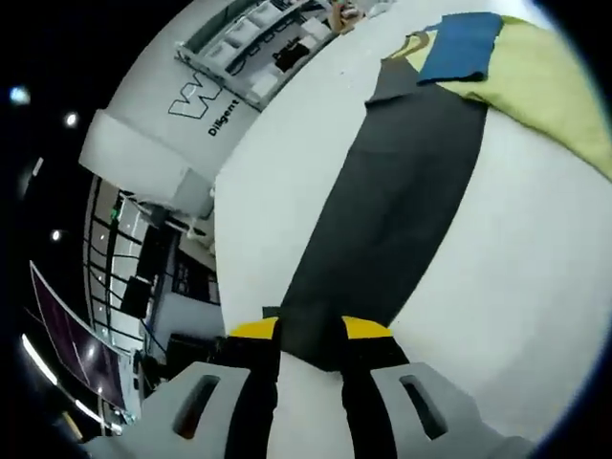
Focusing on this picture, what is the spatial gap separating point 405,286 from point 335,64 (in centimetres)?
62.0

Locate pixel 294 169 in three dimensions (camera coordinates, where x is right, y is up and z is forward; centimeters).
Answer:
(-2.5, 9.3, 30.4)

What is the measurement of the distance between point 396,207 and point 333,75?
45.5cm

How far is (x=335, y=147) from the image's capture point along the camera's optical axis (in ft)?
0.811

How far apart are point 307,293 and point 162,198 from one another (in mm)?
2378

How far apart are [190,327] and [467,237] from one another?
87.01 inches

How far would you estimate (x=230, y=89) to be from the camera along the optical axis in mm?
1858

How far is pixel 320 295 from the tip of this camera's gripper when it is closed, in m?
0.041

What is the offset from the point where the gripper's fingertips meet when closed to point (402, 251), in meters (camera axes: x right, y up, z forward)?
(0.066, 0.036, 0.005)

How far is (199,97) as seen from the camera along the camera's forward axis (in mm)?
1763

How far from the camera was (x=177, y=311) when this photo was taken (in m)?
1.473

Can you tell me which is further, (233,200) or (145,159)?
(145,159)

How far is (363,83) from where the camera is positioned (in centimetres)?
27.1

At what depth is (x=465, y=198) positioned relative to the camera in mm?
107

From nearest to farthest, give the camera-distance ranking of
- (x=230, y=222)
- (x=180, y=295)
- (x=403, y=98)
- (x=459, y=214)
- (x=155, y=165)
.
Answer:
(x=459, y=214)
(x=403, y=98)
(x=230, y=222)
(x=180, y=295)
(x=155, y=165)

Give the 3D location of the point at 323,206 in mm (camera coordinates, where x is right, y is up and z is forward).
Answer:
(14, 25, 209)

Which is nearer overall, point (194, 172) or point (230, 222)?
point (230, 222)

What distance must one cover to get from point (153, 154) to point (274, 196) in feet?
7.398

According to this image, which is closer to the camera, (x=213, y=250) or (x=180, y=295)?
(x=180, y=295)

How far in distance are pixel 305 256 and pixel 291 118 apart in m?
0.397

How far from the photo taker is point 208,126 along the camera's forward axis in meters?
1.990

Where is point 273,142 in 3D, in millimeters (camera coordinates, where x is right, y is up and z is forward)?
(-87, 212, 452)

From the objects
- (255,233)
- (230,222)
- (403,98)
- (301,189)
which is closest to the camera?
(403,98)

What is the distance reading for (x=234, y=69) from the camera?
175.0 centimetres

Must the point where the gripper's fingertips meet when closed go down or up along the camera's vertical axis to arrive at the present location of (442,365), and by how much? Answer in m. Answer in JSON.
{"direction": "down", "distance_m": 0.027}

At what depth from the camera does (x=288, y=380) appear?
5.83 inches

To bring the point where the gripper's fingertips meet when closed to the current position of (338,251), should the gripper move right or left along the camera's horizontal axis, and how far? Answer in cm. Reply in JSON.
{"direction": "right", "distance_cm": 2.6}
